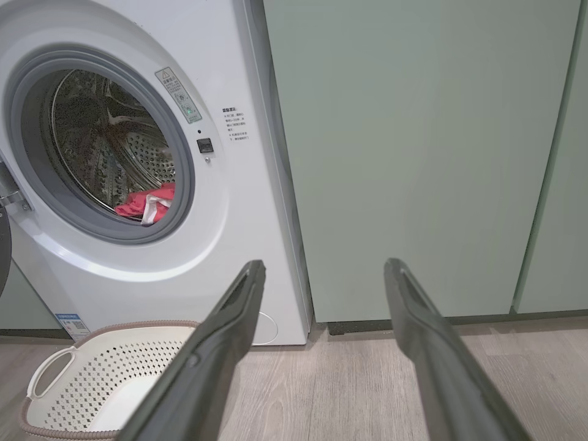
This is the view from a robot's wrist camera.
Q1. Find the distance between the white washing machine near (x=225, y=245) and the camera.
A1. 0.605 metres

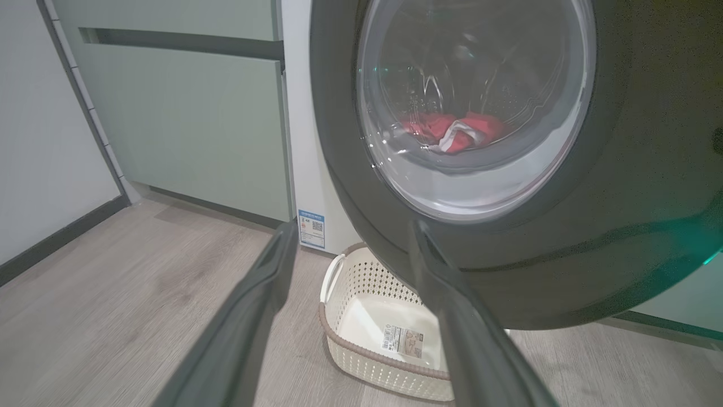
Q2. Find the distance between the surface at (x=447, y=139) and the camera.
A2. 0.561 metres

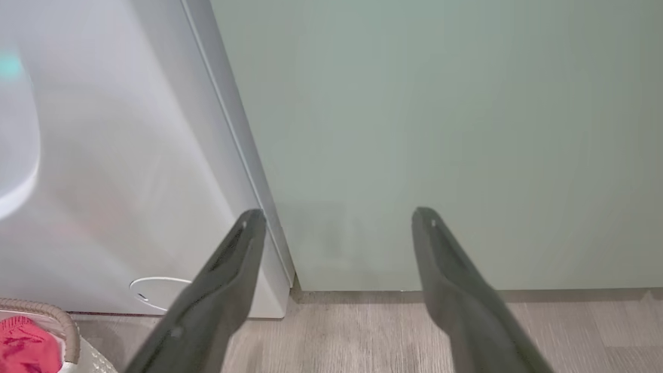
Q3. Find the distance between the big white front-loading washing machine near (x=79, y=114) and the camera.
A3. 0.256 metres

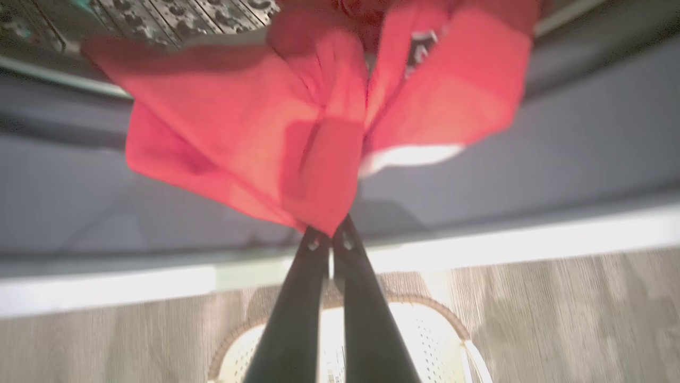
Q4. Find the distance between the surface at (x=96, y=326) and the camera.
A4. 0.409 metres

